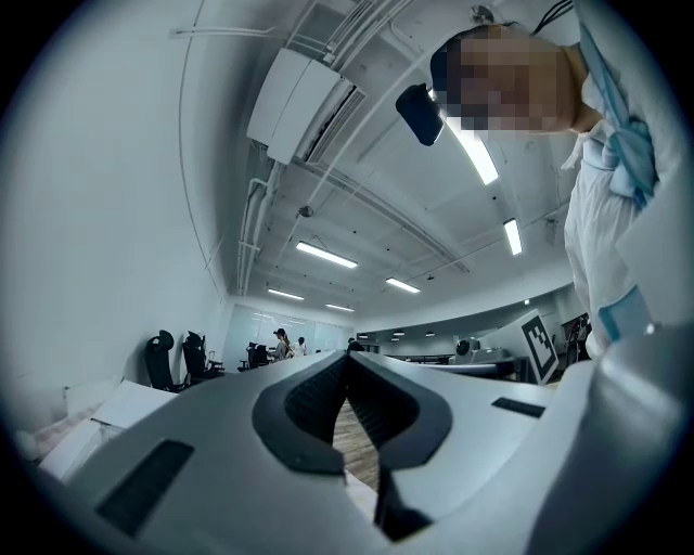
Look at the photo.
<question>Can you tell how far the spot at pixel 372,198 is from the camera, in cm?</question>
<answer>That's 231.3 cm.</answer>
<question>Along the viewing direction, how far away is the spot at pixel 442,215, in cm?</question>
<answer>About 267.2 cm.</answer>
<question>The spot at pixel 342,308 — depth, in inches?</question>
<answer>Looks like 219.8 in.</answer>
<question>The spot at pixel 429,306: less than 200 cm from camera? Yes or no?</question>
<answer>no</answer>
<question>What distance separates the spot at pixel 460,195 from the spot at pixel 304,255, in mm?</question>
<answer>It's about 3706 mm.</answer>
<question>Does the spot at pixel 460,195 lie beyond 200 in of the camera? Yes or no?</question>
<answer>no</answer>
